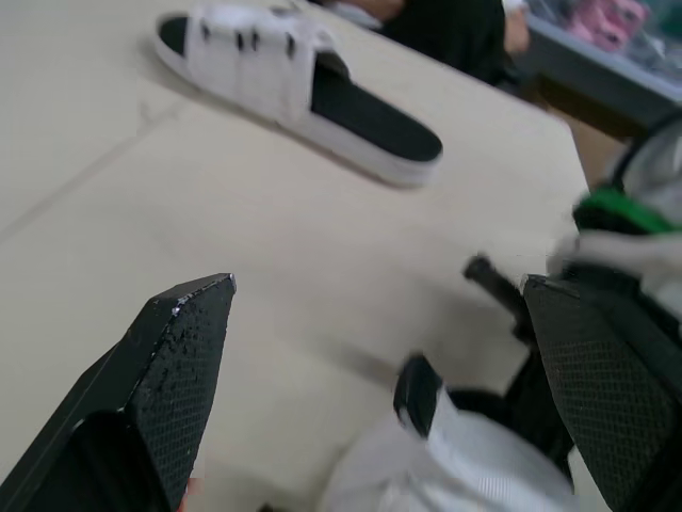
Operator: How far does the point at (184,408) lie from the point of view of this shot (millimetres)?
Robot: It's about 72 millimetres away.
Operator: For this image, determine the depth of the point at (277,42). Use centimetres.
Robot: I'd estimate 29.2 centimetres.
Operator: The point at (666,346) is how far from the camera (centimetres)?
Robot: That's 6.4 centimetres.
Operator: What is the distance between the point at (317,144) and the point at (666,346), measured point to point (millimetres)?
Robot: ~301 millimetres
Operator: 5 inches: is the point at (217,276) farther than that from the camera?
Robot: no
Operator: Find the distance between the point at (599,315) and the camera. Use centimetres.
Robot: 7.2 centimetres from the camera.
